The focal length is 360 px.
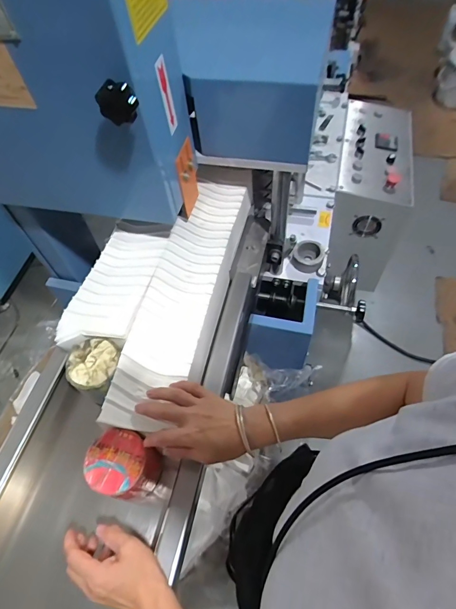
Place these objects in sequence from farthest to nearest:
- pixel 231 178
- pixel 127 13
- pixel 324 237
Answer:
pixel 324 237 > pixel 231 178 > pixel 127 13

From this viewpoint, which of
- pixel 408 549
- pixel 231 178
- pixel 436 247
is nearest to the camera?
pixel 408 549

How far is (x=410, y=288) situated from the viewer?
1.734 metres

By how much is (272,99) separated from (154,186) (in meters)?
0.248

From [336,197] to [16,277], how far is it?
1469mm

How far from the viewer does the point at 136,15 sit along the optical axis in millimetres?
403

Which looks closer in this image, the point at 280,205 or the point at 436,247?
the point at 280,205

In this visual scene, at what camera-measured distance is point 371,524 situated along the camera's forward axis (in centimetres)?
24.2

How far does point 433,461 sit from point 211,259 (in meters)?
0.467

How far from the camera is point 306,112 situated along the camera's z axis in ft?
2.037

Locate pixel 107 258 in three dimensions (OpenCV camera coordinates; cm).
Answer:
(-21.9, -8.4, 65.7)

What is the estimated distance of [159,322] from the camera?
0.577m

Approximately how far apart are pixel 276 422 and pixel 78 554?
27.5 cm

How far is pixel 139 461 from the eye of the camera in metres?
0.487

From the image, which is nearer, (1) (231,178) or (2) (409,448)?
(2) (409,448)

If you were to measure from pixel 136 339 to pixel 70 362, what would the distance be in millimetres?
114

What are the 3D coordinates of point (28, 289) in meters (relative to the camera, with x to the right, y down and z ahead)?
(-0.980, -0.076, 1.786)

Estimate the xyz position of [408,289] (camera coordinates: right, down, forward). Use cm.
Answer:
(86.1, -7.1, 173.5)

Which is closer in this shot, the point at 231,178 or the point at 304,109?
the point at 304,109

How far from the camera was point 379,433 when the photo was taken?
0.989 ft

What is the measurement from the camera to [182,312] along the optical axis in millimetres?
583

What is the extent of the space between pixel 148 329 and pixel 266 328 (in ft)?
1.063

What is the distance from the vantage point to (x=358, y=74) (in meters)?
2.252
